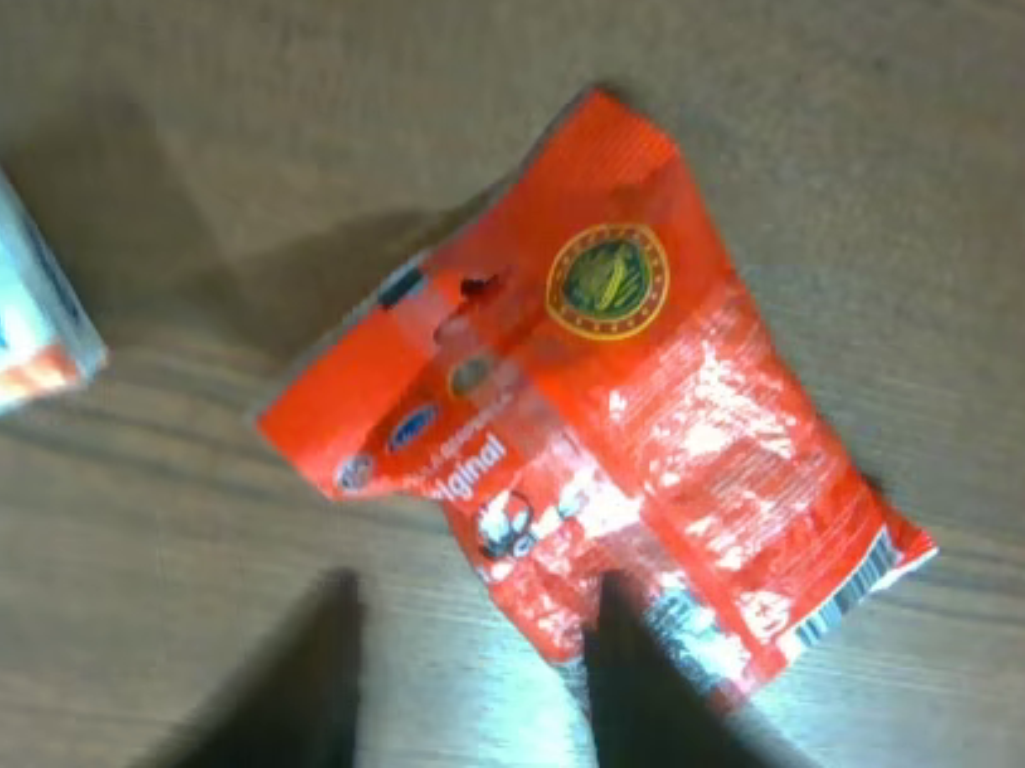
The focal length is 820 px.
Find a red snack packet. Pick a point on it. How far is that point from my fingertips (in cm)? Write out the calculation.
Where the fingertips would meet: pixel (469, 612), depth ~ 9.5 cm
Red snack packet: pixel (555, 389), depth ~ 17.6 cm
Forward = object depth - fingertip depth = 17.6 - 9.5 = 8.1 cm
Right of the fingertips ~ 1.8 cm
Down from the fingertips ~ -1.8 cm
Straight-line distance = sqrt(forward**2 + right**2 + down**2) = sqrt(8.1**2 + 1.8**2 + (-1.8)**2) = 8.5 cm
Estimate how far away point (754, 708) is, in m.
0.253
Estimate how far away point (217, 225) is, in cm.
19.4
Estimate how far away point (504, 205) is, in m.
0.201
